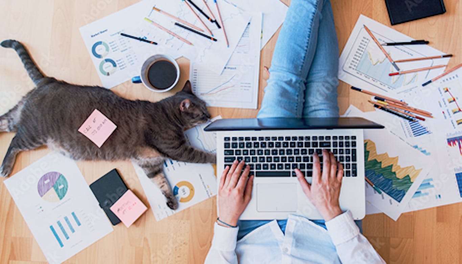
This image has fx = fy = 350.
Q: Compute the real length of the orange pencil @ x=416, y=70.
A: 17 centimeters.
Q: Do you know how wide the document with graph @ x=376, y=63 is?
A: 20 centimeters.
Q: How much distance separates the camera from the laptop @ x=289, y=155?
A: 87 centimeters.
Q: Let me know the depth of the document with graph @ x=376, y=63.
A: 106 centimeters.
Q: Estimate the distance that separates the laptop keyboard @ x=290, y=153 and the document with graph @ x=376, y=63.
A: 43 centimeters.
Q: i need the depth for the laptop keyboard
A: 87 centimeters.
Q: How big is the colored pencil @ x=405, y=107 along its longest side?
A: 18 centimeters.
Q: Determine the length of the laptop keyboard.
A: 33 centimeters.
